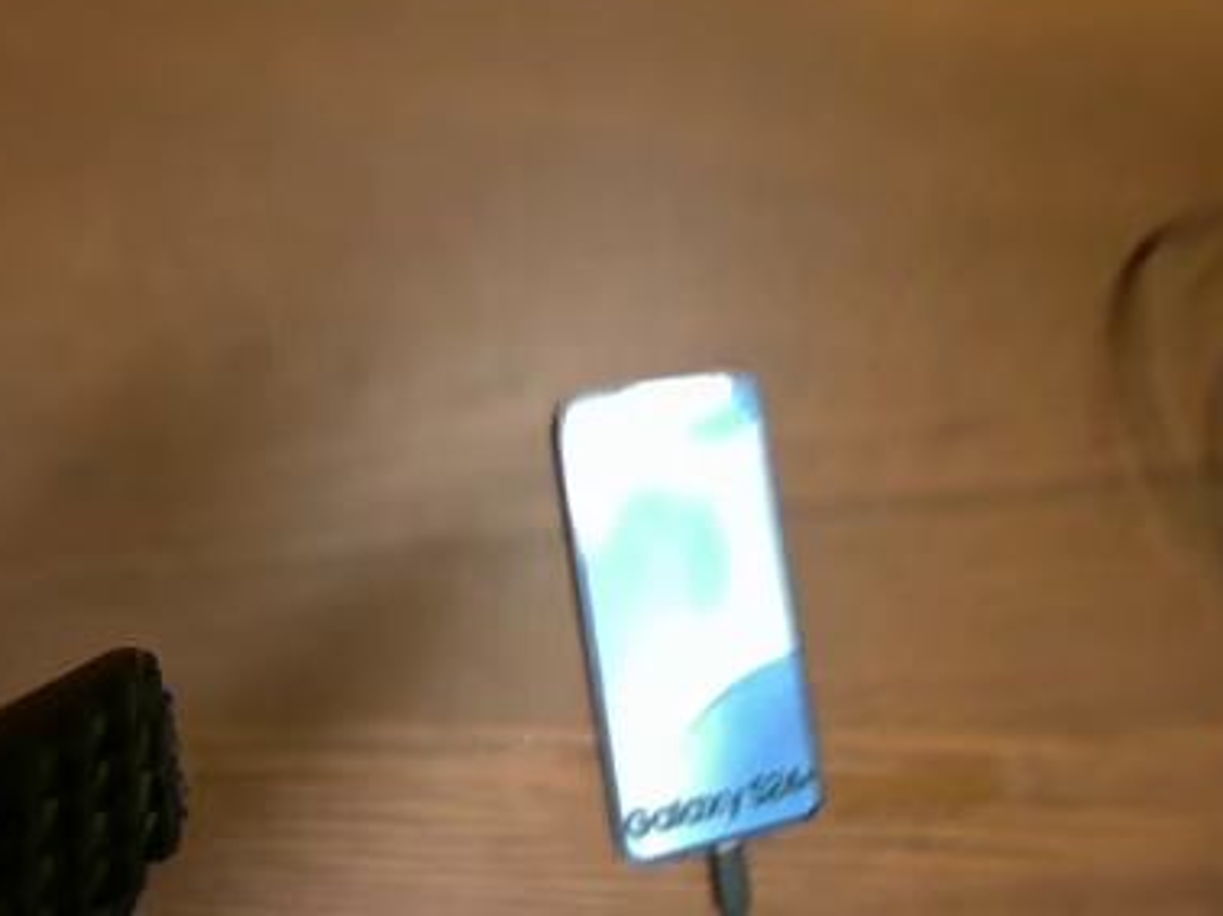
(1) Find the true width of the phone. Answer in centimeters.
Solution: Around 7.4 cm across.
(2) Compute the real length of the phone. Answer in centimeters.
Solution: 16.1 cm end to end.
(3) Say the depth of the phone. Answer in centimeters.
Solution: Depth: 36.6 cm.
